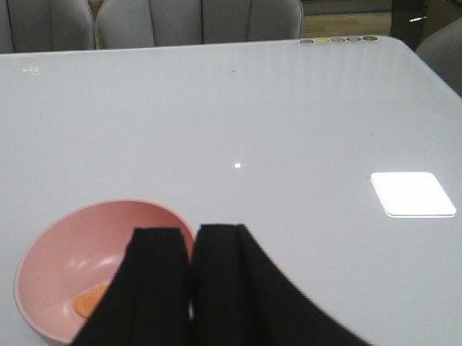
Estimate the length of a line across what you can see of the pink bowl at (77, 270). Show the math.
Actual size ~ 13.1 cm
Opposite edges: (20, 313), (164, 207)
Size in pixels = sqrt((164 - 20)**2 + (313 - 207)**2) = 179 px
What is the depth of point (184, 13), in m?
1.107
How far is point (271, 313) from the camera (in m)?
0.080
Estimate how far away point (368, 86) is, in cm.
64.8
